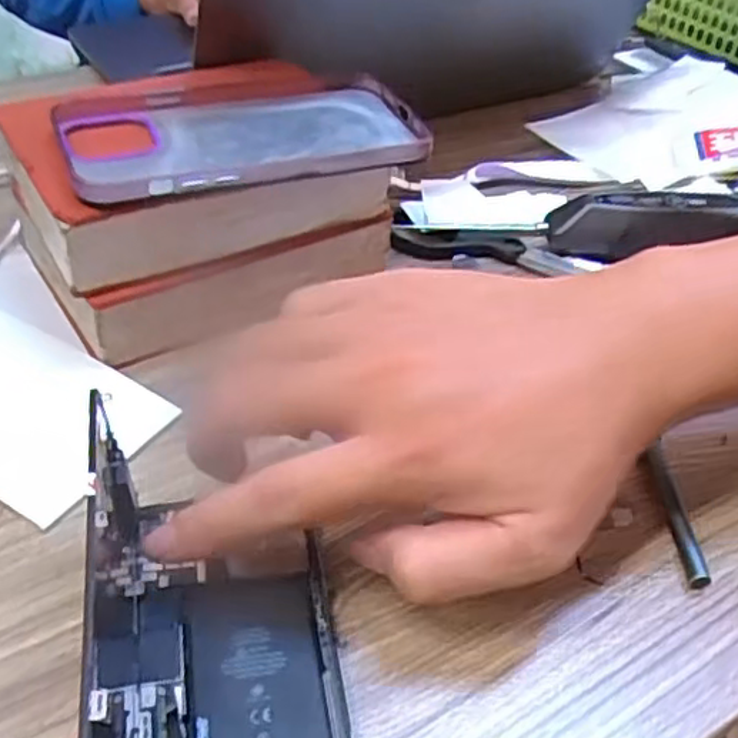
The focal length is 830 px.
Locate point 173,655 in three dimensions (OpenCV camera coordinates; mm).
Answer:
(-65, 95, 272)

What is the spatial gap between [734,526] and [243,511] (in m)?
0.205

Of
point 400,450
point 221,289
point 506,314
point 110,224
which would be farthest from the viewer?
point 221,289

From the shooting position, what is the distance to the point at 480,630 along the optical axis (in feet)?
0.965

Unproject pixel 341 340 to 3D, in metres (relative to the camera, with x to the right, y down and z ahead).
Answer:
(-0.009, -0.009, 0.273)

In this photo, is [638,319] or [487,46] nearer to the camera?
[638,319]

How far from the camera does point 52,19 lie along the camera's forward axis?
85.2cm

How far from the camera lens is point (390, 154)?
1.247ft

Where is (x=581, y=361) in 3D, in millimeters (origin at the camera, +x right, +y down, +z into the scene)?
(68, -2, 270)

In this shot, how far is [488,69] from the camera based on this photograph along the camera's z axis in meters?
0.744

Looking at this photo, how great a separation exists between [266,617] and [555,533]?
103mm

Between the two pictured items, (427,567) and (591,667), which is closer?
(427,567)

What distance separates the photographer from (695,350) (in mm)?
278

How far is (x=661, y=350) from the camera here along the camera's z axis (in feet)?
0.902

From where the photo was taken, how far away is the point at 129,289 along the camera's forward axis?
0.365m

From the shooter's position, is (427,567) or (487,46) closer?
(427,567)

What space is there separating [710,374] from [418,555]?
114 millimetres

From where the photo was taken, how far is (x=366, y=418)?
263 mm

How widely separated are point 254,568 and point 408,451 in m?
0.084

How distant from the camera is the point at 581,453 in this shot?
25.8cm

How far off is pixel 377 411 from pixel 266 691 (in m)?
0.097

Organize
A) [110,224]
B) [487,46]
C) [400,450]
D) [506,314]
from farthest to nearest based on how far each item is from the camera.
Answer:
[487,46] → [110,224] → [506,314] → [400,450]
